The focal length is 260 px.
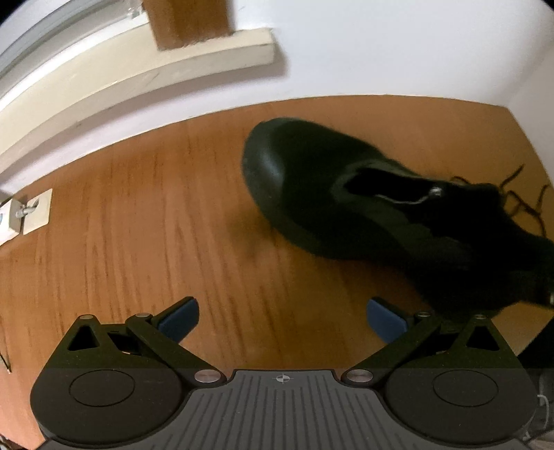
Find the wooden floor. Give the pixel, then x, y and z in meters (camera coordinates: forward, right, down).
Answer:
(138, 225), at (0.243, -0.156, -0.010)

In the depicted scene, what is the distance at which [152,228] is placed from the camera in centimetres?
24.3

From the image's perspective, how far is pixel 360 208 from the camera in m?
0.178

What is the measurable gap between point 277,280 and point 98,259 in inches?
7.83

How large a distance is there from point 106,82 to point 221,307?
0.242 m

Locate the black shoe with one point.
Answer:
(346, 194)

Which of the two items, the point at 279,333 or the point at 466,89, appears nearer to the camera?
the point at 279,333

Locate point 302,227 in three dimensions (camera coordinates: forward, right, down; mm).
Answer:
(192, 13, -5)

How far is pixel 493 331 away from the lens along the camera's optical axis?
0.224 ft

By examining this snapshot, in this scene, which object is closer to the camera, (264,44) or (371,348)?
(264,44)

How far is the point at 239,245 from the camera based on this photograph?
24.1cm

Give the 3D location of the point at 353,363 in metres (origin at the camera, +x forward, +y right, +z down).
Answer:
(0.211, 0.063, 0.119)

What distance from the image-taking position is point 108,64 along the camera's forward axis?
0.572 feet

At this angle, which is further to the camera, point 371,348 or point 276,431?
point 371,348

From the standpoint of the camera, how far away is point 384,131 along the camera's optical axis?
29.7 cm

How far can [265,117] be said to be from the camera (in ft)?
0.957

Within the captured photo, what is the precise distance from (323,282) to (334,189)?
91 millimetres

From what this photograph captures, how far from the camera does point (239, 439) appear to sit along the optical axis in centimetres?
3.9

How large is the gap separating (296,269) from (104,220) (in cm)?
22.3
